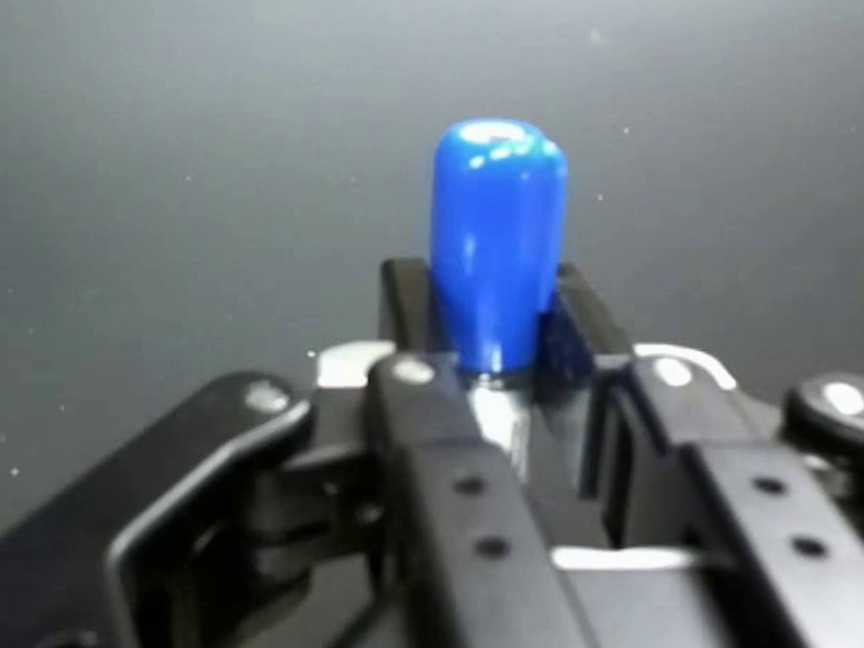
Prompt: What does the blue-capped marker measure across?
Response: 0.8 inches.

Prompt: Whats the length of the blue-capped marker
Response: 1.5 inches.

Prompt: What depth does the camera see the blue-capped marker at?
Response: 5.8 inches.

